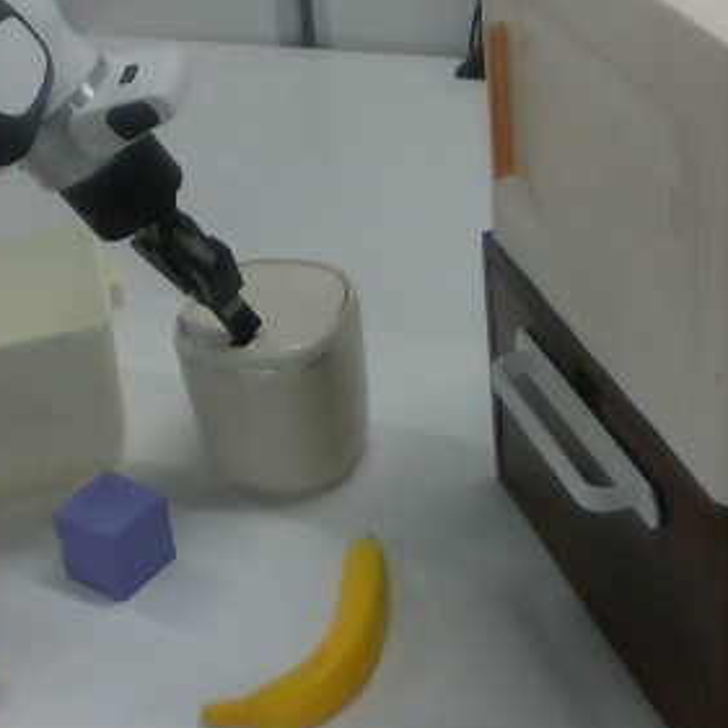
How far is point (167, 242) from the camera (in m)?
1.050
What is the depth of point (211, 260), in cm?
104.1
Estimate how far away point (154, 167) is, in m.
1.036
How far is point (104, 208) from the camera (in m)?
1.034
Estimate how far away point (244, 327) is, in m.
1.118
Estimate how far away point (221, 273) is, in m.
1.062
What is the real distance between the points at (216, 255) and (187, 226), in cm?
2.8
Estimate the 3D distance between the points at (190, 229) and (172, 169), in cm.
4.2
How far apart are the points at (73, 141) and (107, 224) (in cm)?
6.7
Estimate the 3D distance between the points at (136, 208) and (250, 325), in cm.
13.5
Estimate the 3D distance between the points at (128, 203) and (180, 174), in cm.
4.6
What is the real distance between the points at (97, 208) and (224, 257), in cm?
9.0
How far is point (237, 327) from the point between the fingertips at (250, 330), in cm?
1.6
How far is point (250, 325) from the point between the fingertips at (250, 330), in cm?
1.7
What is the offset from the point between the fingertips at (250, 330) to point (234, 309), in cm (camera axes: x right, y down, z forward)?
-1.1, -1.4, -2.3
